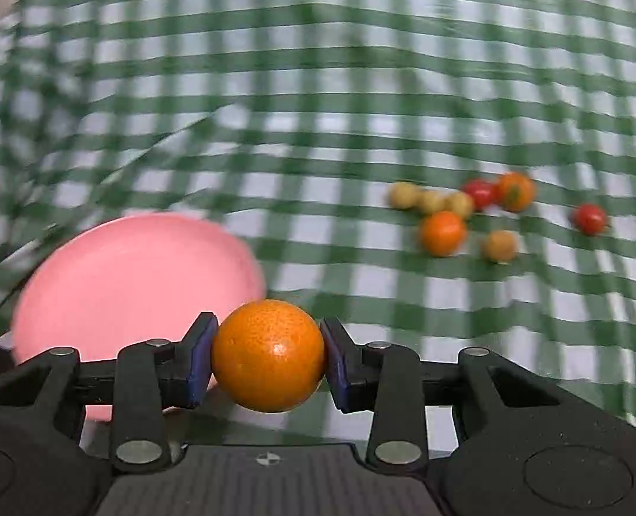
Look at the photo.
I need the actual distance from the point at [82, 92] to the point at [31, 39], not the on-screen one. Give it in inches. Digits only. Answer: 4.2
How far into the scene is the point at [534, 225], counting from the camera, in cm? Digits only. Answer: 38.7
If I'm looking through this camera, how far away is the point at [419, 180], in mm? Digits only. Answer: 430
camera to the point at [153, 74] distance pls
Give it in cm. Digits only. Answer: 51.1
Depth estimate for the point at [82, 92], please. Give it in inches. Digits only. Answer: 19.1
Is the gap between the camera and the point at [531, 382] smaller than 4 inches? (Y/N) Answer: Y
